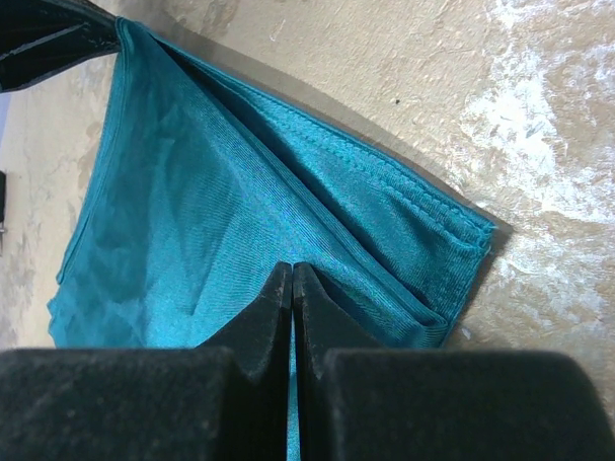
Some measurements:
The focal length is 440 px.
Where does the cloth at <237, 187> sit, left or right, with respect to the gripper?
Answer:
left
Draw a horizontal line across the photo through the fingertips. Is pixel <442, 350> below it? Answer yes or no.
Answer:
yes
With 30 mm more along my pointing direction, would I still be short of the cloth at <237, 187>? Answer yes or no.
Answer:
yes
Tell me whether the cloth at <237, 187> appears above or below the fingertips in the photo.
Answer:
above
